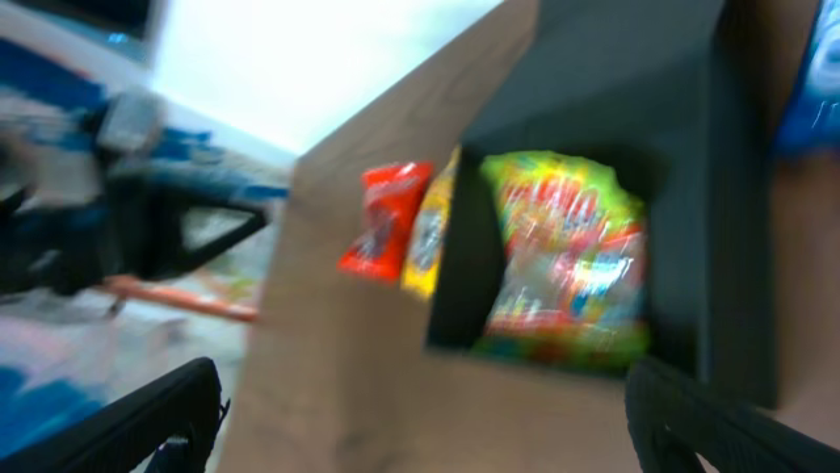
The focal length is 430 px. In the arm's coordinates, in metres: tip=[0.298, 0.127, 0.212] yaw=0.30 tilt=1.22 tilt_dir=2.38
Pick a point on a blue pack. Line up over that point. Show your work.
Blue pack: at (809, 130)
Spot straight below the gripper: (776, 444)
Gap right in the picture ~ 0.071 m
Gap up in the picture ~ 0.139 m
Picture right, in the arm's axes = (cos(yaw), sin(yaw)) = (cos(0.30), sin(0.30)) = (0.955, 0.296)
Picture up, in the arm's axes = (-sin(yaw), cos(yaw)) = (-0.296, 0.955)
Move = gap right * picture right + gap up * picture up = 0.071 * (0.955, 0.296) + 0.139 * (-0.296, 0.955) = (0.027, 0.154) m
Target = tip + move = (0.298, 0.127) + (0.027, 0.154) = (0.325, 0.281) m
Distance to move = sqrt(0.027**2 + 0.154**2) = 0.156 m
Already lined up (within 0.02 m)? 0.156 >= 0.02, so no
